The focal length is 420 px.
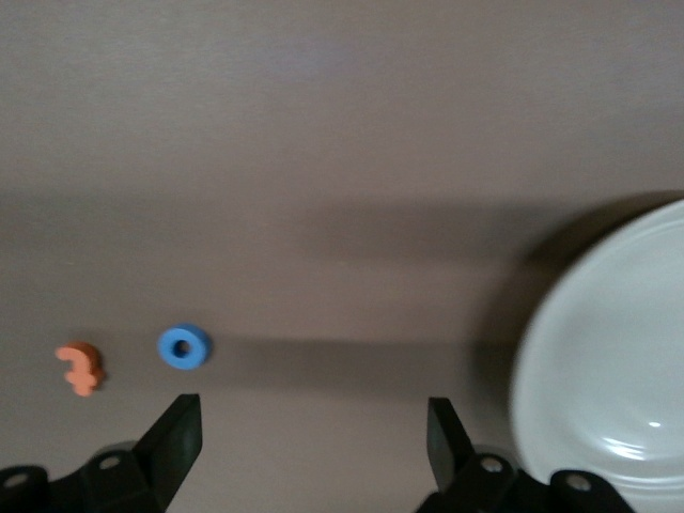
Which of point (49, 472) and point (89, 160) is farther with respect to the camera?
point (49, 472)

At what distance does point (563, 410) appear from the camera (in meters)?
0.230

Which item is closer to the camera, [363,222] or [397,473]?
[363,222]

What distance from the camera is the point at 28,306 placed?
0.746 feet

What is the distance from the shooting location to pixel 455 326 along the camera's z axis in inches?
8.78

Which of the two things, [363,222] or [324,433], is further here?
[324,433]

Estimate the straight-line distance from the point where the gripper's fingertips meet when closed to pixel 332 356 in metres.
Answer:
0.067

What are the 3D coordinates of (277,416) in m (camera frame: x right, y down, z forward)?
(-0.039, 0.093, 0.242)

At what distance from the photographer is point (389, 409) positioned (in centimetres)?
23.8

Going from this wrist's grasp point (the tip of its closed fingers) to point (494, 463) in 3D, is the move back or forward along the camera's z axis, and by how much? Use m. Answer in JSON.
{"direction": "back", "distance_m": 0.059}

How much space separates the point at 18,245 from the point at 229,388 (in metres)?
0.136

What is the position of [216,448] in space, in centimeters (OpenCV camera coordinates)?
(-7.8, 11.5, 24.9)

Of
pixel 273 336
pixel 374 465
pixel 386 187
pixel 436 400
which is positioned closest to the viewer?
pixel 436 400

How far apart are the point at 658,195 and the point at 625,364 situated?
9.2 centimetres

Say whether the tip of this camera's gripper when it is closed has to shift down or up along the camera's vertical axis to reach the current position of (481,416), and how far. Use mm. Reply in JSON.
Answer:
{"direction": "down", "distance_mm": 31}

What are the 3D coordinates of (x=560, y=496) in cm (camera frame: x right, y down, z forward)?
(5.0, 5.5, 9.4)

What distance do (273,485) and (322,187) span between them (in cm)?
18.7

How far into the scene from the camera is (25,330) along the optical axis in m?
0.232

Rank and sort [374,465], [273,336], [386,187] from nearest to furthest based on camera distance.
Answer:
[386,187] < [273,336] < [374,465]

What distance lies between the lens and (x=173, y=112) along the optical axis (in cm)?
19.8

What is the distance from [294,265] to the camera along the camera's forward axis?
217 millimetres

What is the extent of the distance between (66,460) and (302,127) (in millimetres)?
249

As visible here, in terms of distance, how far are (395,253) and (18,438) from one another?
25.6 cm

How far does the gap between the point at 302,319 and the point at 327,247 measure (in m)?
0.042

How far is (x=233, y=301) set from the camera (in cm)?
22.3

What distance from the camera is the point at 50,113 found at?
19.9 centimetres

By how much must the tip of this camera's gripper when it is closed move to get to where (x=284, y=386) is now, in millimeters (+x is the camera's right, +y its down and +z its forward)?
(-23, 14, 72)
